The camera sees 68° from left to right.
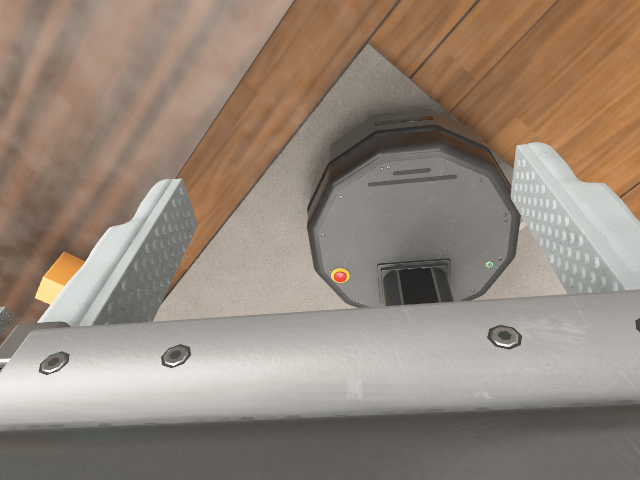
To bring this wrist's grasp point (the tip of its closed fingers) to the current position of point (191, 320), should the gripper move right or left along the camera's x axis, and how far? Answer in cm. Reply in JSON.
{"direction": "left", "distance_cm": 3.1}

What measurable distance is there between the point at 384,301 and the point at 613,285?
1.072 m

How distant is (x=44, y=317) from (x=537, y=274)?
157.9 centimetres

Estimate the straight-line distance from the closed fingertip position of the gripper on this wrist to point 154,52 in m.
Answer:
0.342

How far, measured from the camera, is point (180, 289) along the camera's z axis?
1587mm

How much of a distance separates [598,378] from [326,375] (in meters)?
0.036

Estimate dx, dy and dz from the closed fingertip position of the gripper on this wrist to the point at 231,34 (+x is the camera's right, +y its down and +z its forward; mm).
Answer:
(-87, -163, 252)

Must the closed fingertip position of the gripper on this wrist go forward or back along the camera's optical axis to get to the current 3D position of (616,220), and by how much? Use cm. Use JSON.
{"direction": "back", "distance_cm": 5.3}

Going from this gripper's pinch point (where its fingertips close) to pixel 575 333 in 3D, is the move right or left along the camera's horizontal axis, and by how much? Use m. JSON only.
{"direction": "right", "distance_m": 0.028}

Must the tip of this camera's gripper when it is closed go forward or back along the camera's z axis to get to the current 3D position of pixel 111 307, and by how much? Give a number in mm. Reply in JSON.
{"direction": "back", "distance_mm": 52}

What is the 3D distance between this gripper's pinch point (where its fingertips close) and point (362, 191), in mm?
916

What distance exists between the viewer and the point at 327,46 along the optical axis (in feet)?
3.743

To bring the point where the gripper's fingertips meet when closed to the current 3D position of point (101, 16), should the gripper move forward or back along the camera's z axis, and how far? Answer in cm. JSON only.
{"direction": "forward", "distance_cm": 24.7}

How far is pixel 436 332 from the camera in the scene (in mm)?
72

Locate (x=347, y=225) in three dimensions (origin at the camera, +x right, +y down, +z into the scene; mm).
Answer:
(66, -35, 1123)

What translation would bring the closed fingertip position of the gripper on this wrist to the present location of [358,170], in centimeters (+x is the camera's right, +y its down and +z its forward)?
(7.6, -13.6, 88.1)

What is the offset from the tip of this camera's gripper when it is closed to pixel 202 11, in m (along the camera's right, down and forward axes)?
(-0.110, -0.178, 0.242)

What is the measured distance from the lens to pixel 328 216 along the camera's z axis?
1.111 m

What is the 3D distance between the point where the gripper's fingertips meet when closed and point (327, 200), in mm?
930

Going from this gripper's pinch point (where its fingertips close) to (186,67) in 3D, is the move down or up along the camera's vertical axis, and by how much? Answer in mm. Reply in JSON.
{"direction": "up", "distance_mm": 140}
